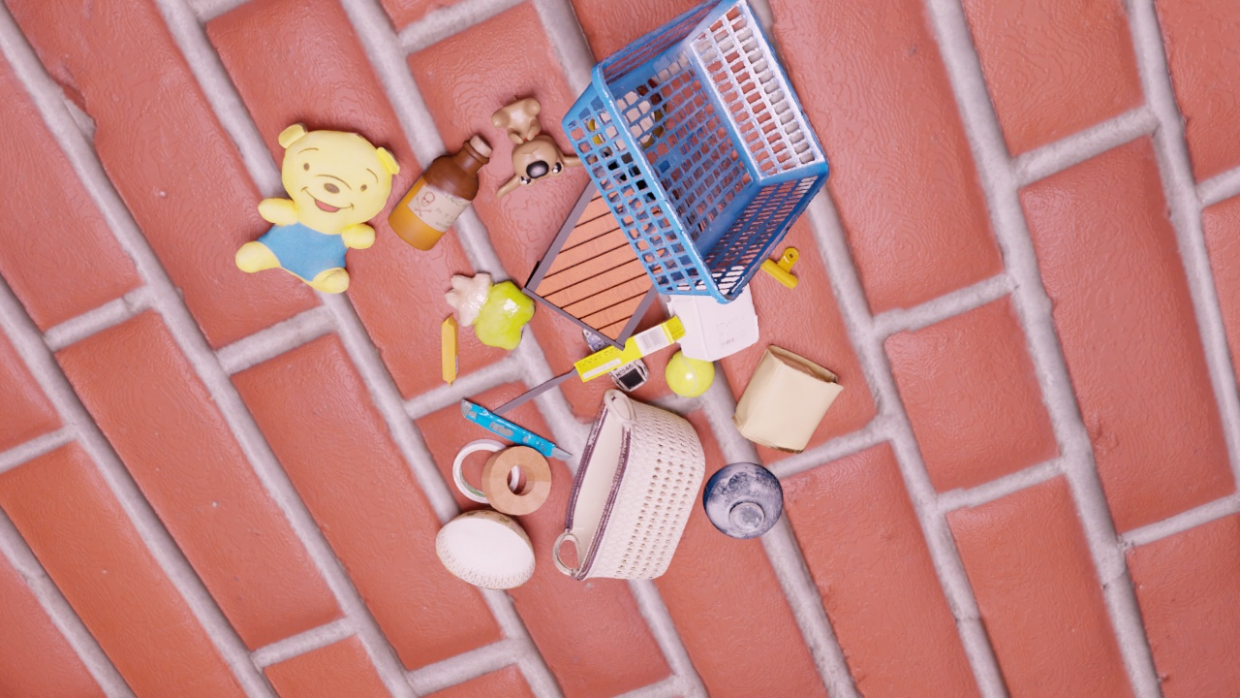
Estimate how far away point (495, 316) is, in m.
1.150
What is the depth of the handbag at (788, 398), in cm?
118.4
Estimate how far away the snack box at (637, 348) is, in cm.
112.9
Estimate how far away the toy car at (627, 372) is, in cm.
118.7
